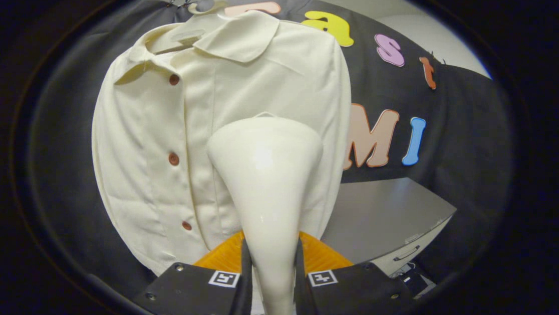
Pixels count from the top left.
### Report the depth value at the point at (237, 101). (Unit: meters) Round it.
0.15 m

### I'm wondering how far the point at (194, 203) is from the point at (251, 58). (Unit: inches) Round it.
8 in

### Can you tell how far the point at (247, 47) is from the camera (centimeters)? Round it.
13 cm

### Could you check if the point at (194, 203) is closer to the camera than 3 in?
no

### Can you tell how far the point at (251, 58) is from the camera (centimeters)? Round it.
14 cm

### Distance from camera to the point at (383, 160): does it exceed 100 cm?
no

